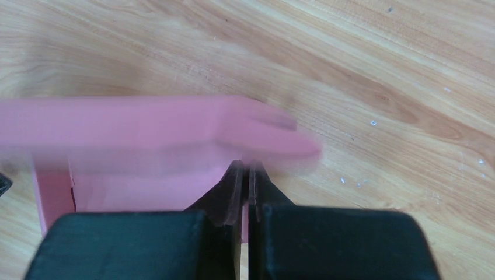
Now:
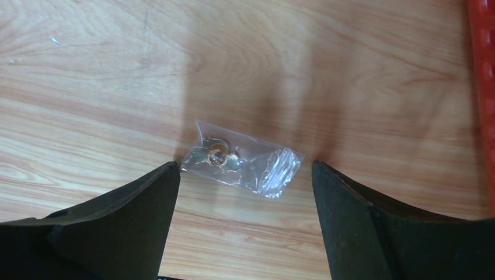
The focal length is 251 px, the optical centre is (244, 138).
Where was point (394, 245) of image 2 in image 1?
on the gripper
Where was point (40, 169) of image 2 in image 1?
out of view
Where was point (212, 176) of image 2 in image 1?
out of view
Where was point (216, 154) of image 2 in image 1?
out of view
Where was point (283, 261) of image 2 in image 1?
out of view
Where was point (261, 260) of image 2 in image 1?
out of view
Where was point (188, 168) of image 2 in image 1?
out of view
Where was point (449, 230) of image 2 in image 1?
on the gripper
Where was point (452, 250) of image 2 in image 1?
on the gripper
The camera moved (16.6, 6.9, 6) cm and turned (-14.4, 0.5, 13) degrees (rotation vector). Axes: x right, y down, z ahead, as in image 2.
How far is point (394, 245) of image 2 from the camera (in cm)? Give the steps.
Match in image 1: it moves with the camera, so can't triangulate
Estimated depth ≈ 6.5 cm
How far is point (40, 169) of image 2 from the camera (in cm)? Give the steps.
Match in image 1: out of view, so can't triangulate
Estimated depth ≈ 15.3 cm
